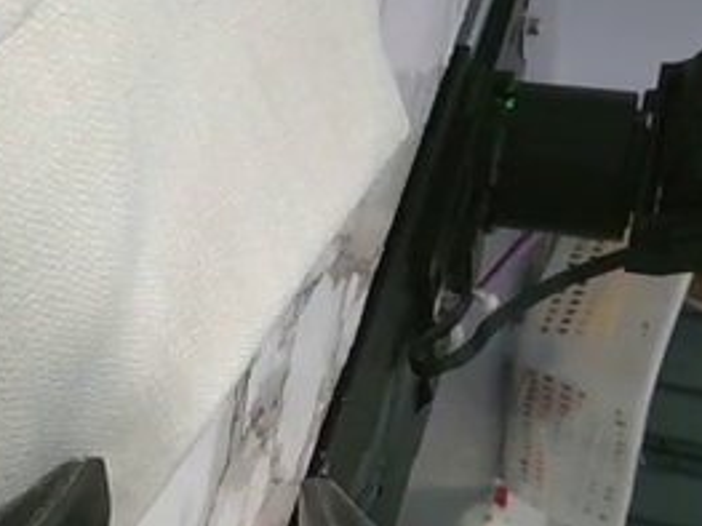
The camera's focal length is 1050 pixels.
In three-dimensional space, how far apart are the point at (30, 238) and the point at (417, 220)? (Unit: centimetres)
26cm
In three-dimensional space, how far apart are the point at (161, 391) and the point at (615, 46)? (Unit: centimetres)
65cm
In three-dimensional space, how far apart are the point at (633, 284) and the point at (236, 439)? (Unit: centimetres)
57cm
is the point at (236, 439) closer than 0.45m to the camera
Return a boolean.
true
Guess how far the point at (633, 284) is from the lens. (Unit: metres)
0.75m
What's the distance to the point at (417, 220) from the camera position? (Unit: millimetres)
378mm
